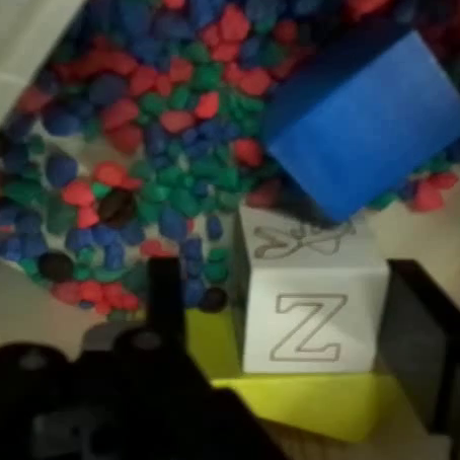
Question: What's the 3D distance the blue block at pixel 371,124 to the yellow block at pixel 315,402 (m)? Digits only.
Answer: 0.065

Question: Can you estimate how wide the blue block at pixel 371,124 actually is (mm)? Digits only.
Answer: 36

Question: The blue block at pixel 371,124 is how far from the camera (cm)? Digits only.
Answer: 15.2

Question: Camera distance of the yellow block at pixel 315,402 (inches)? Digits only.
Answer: 6.7

